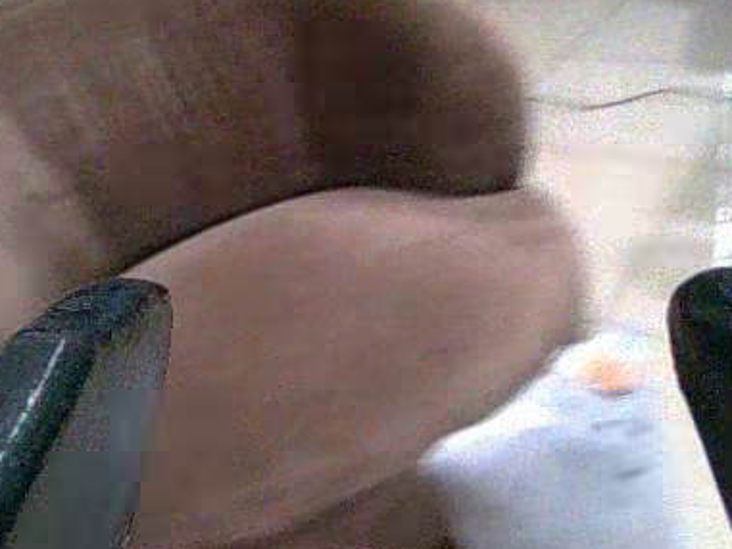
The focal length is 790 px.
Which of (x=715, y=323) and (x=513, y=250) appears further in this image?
(x=513, y=250)

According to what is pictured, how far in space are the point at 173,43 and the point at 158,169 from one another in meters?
0.17

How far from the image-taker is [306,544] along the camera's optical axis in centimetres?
71.0

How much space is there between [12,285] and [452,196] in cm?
54.4

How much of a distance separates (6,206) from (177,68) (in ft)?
0.92

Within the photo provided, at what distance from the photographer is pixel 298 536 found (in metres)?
0.70

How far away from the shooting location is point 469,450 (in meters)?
0.70

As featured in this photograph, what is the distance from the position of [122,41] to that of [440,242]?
1.617ft

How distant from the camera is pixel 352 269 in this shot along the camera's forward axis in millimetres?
891

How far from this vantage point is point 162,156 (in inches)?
40.29

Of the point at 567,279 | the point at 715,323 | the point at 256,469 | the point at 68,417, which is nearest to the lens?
the point at 68,417

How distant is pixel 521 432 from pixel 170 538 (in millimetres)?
323

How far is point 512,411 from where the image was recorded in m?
0.74

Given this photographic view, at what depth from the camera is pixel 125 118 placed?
1.00 m

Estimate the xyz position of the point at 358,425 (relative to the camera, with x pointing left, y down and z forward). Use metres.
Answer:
(0.008, 0.138, 0.731)

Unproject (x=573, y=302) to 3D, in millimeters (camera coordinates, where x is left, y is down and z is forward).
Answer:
(-228, 30, 875)

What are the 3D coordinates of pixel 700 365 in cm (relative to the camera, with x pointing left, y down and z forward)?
(-4.0, 1.1, 9.6)

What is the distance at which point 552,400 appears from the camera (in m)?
0.74

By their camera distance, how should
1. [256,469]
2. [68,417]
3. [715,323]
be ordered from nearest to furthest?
[68,417] < [715,323] < [256,469]

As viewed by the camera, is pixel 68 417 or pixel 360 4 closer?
pixel 68 417

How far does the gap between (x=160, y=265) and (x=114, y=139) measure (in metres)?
0.17

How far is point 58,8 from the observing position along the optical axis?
3.251ft

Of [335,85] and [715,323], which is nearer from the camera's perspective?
[715,323]
